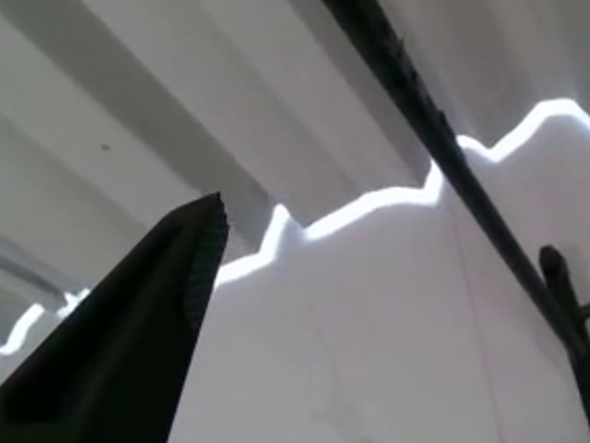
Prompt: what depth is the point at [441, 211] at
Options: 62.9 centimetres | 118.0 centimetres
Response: 118.0 centimetres

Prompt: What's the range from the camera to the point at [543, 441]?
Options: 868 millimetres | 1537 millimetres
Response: 868 millimetres

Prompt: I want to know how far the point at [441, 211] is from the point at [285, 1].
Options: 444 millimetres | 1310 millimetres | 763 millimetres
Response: 444 millimetres

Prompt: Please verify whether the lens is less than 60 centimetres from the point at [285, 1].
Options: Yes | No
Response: No

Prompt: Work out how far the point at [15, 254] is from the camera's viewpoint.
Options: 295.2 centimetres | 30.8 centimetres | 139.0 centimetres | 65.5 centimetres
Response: 139.0 centimetres

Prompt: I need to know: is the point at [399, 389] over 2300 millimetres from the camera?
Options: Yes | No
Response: No

